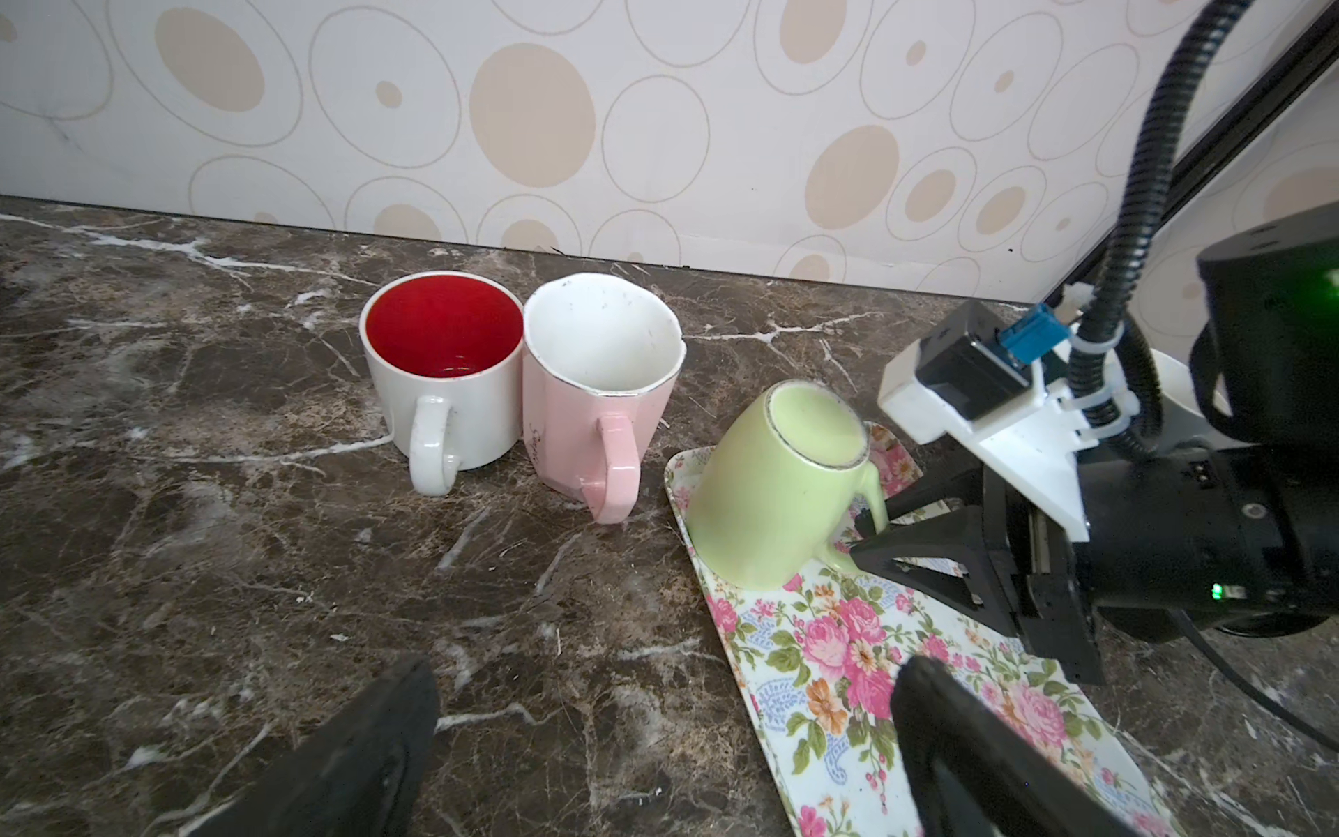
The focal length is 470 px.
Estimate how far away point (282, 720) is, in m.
0.201
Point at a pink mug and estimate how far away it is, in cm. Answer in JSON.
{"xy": [602, 361], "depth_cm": 28.5}
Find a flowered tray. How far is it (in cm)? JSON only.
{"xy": [820, 640], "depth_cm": 27.8}
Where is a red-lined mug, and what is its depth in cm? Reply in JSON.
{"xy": [439, 323], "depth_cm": 29.2}
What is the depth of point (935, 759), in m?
0.082
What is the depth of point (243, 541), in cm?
24.0
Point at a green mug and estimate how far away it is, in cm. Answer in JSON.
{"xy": [788, 469], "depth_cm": 23.1}
